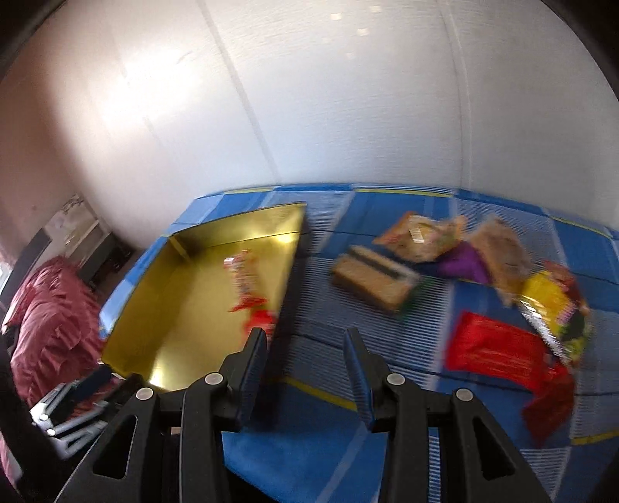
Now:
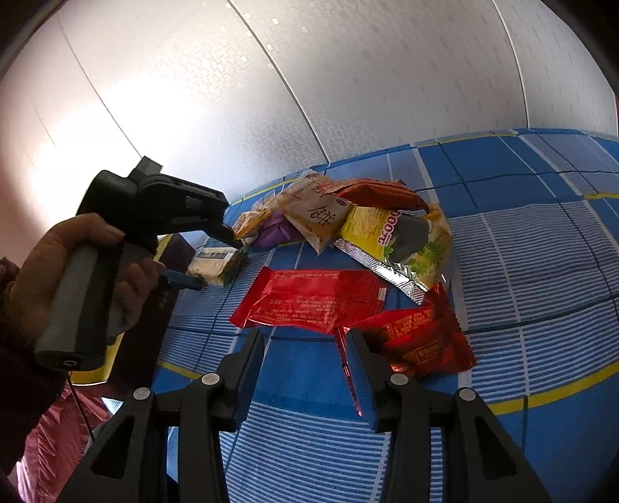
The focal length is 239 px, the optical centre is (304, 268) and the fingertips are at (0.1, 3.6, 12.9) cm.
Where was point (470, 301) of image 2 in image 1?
[581, 374]
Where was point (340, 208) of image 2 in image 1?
[526, 271]
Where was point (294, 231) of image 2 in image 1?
[483, 274]
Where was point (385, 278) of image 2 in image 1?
[550, 347]
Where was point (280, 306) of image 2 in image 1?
[491, 357]
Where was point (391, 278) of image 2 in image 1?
[555, 349]
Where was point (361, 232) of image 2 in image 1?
[543, 304]
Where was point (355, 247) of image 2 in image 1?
[534, 314]
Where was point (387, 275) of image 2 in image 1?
[553, 347]
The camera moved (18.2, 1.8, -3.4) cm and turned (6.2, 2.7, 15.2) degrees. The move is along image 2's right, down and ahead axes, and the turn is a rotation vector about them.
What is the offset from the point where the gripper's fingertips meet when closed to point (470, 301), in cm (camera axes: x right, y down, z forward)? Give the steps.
Same point in image 1: (581, 374)
Lens distortion: too large to triangulate
Depth by eye ≈ 12.1 cm
Right of the camera ≈ 10.3 cm
Down from the camera ≈ 2.0 cm
From the fingertips = (right, down, depth) − fingertips = (10.3, 2.0, 12.1) − (0.1, 3.6, 12.9) = (10.2, -1.6, -0.8) cm
Between the fingers? no
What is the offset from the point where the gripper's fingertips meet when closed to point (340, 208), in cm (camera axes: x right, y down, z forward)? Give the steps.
Same point in image 1: (526, 271)
Lens distortion: too large to triangulate
Depth by eye ≈ 21.0 cm
Right of the camera = (x − centre x) × depth / focal length = (340 − 304) × 21.0 / 239 = 3.2 cm
Down from the camera = (y − centre y) × depth / focal length = (208 − 268) × 21.0 / 239 = -5.3 cm
From the fingertips = (right, down, depth) − fingertips = (3.2, -5.3, 21.0) − (0.1, 3.6, 12.9) = (3.1, -8.9, 8.1) cm
Between the fingers? no
